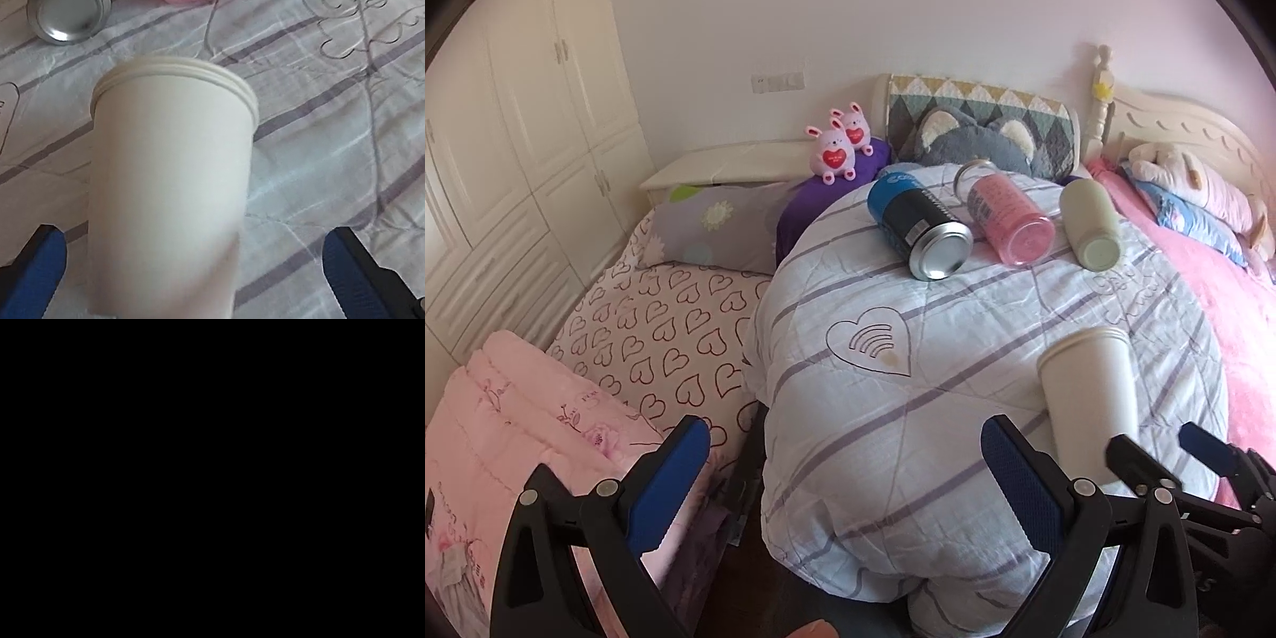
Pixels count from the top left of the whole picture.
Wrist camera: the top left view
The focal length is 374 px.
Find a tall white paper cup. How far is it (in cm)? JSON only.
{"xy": [170, 191], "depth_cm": 12.9}
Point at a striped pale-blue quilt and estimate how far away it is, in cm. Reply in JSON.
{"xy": [411, 143], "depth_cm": 17.5}
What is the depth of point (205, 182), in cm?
13.4
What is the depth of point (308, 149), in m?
0.187
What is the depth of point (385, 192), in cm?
16.2
